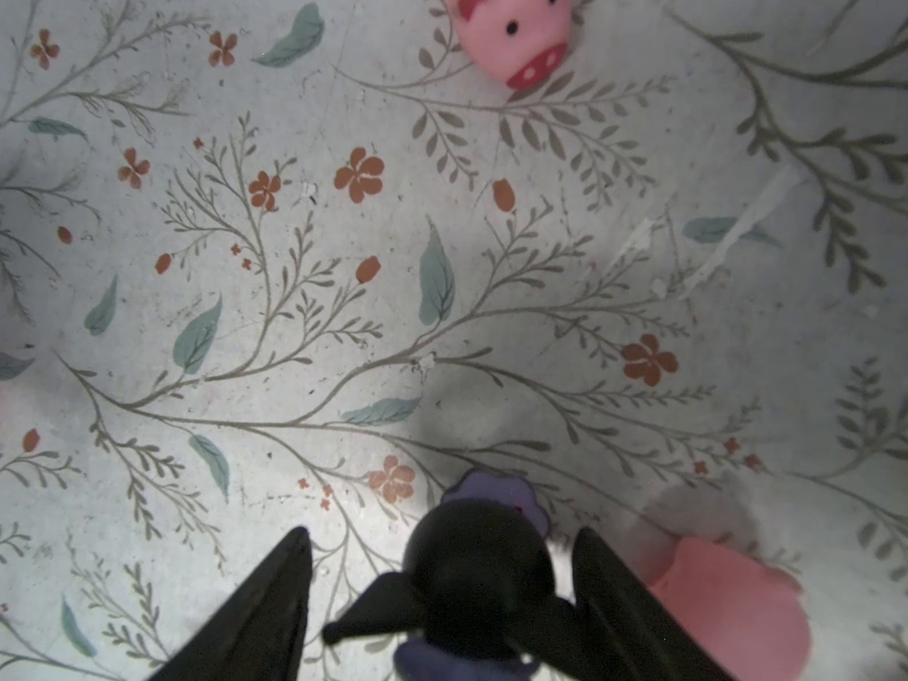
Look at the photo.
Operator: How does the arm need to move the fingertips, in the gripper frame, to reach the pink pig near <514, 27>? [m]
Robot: right by 0.020, up by 0.107 and forward by 0.057
